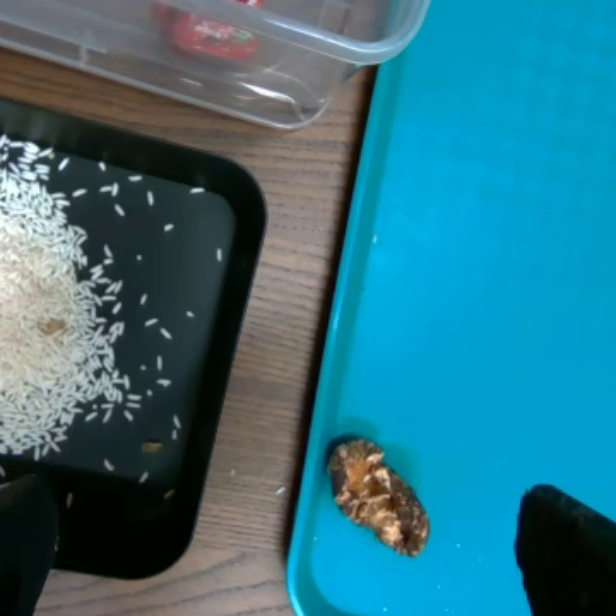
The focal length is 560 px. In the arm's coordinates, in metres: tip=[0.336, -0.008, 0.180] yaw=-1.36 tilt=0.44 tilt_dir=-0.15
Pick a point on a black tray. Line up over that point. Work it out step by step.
Black tray: at (129, 519)
Spot straight below the gripper: (227, 364)
Gap right in the image ≈ -0.047 m
Gap up in the image ≈ -0.078 m
Image right, in the arm's axes = (cos(yaw), sin(yaw)) = (cos(-1.36), sin(-1.36)) = (0.209, -0.978)
Image up, in the arm's axes = (-sin(yaw), cos(yaw)) = (0.978, 0.209)
Move = gap right × image right + gap up × image up = -0.047 × (0.209, -0.978) + (-0.078) × (0.978, 0.209) = (-0.086, 0.030) m
Target = tip + move = (0.336, -0.008) + (-0.086, 0.030) = (0.250, 0.022) m
Length of the move = √((-0.086)² + 0.030²) = 0.091 m
Lined up before the move (within 0.02 m)? 0.091 ≥ 0.02, so no
